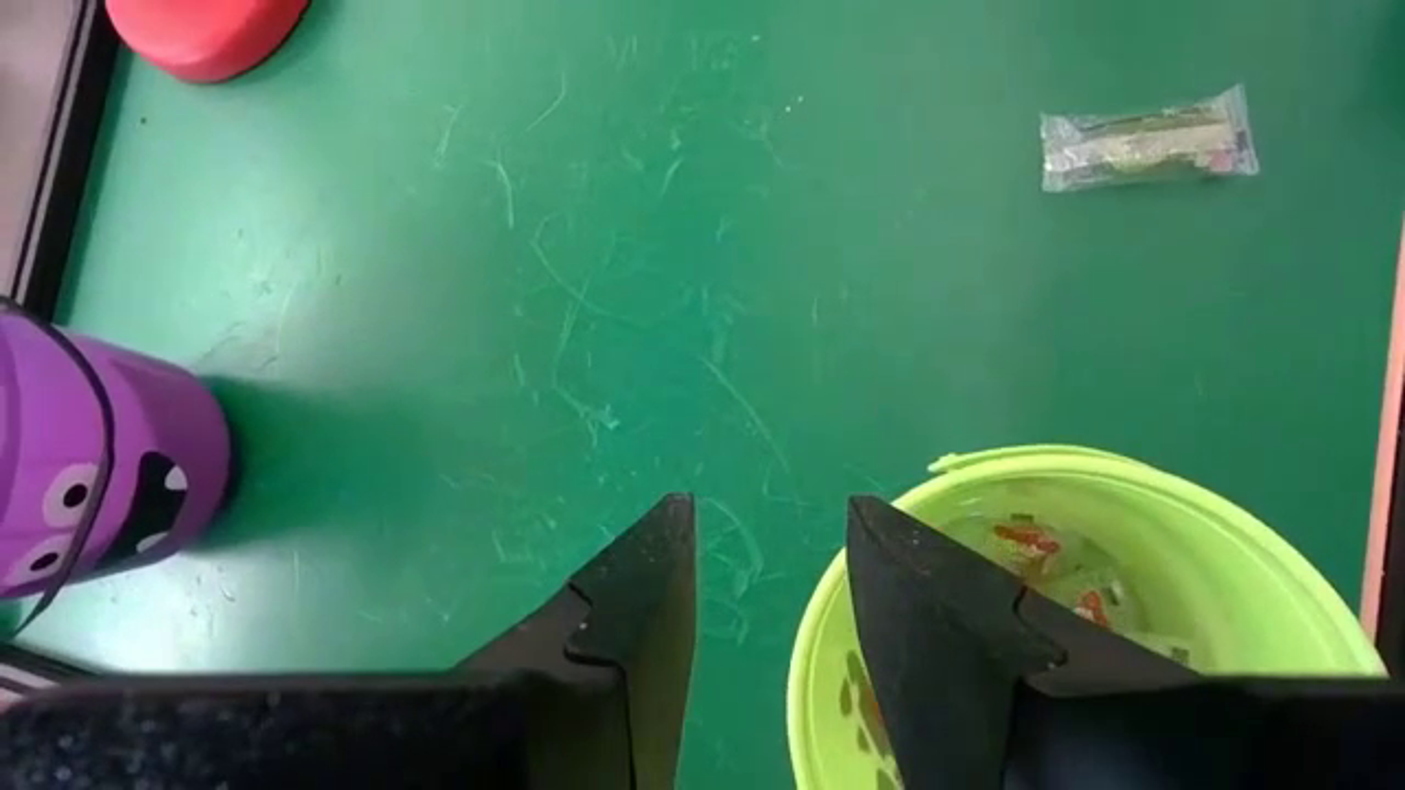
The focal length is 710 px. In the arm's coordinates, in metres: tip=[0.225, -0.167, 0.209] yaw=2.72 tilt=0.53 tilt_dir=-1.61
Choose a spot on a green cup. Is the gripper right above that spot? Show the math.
Green cup: pixel (1230, 551)
Spot straight below the gripper: (836, 508)
Offset right in the image: about 0.110 m
Offset up in the image: about -0.011 m
Image right, in the arm's axes = (cos(yaw), sin(yaw)) = (cos(2.72), sin(2.72)) = (-0.912, 0.409)
Image up, in the arm's axes = (-sin(yaw), cos(yaw)) = (-0.409, -0.912)
Move = offset right * image right + offset up * image up = 0.110 * (-0.912, 0.409) + (-0.011) * (-0.409, -0.912) = (-0.096, 0.055) m
Goal = tip + move = (0.225, -0.167) + (-0.096, 0.055) = (0.129, -0.112) m
Length of the move = sqrt((-0.096)^2 + 0.055^2) = 0.111 m
Lined up (within 0.02 m)? 0.111 >= 0.02, so no
